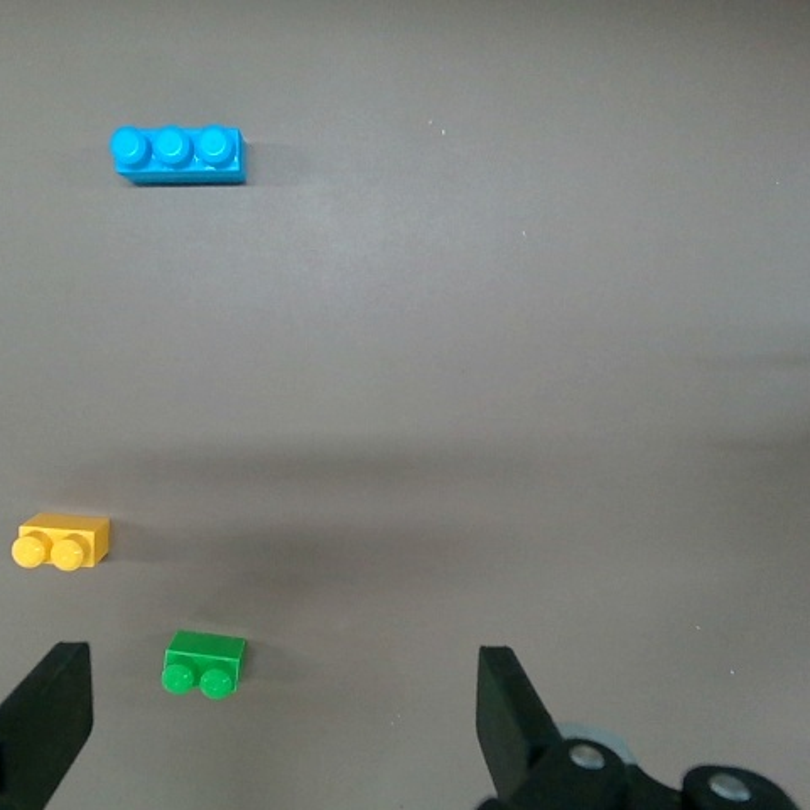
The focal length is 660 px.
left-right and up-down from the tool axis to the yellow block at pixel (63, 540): 0.205 meters to the left; 0.073 meters down.
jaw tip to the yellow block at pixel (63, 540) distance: 0.417 meters.
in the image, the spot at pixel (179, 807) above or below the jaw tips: Below.
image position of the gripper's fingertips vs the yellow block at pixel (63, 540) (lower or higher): Lower.
